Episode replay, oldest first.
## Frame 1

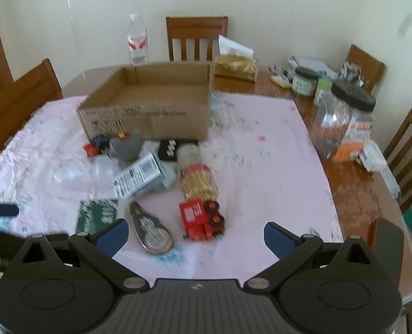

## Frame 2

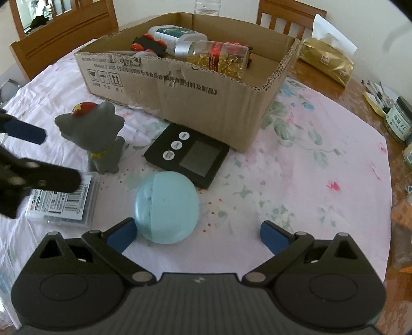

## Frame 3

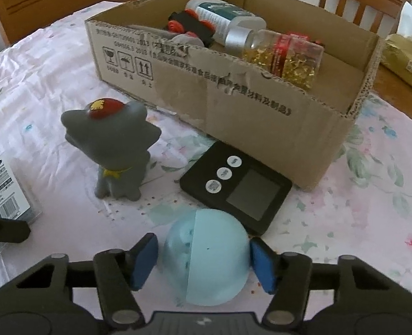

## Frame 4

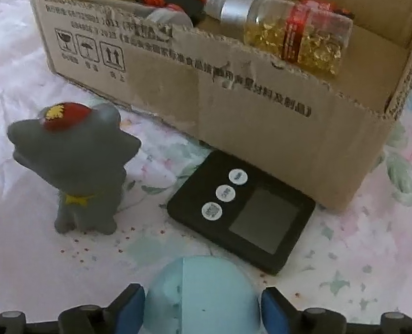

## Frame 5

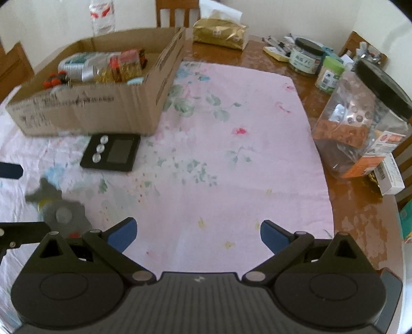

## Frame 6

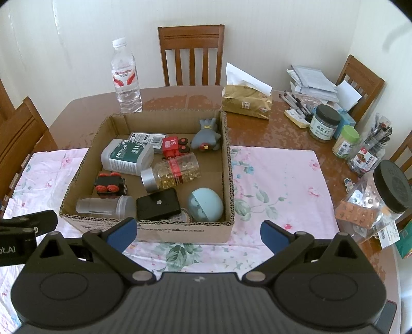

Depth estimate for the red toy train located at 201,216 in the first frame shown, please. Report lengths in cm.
About 24.9 cm from the camera.
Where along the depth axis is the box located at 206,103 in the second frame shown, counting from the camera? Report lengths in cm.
Close to 15.6 cm.
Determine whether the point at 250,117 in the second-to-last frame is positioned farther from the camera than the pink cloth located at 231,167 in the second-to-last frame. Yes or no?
Yes.
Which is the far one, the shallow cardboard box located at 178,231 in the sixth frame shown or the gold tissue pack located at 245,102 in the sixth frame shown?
The gold tissue pack is farther.
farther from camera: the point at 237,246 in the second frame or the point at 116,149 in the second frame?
The point at 116,149 in the second frame sits farther back.
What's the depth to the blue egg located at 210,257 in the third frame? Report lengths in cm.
Its depth is about 12.5 cm.
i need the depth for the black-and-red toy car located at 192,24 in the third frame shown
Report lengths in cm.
The black-and-red toy car located at 192,24 in the third frame shown sits about 23.1 cm away.
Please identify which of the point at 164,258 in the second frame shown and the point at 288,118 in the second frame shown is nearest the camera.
The point at 164,258 in the second frame shown sits closer.
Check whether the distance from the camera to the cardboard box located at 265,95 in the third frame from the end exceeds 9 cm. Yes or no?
Yes.
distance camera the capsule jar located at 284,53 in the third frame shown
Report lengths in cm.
It's 21.6 cm away.
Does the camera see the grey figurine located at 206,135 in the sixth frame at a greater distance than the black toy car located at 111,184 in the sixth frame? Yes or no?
Yes.
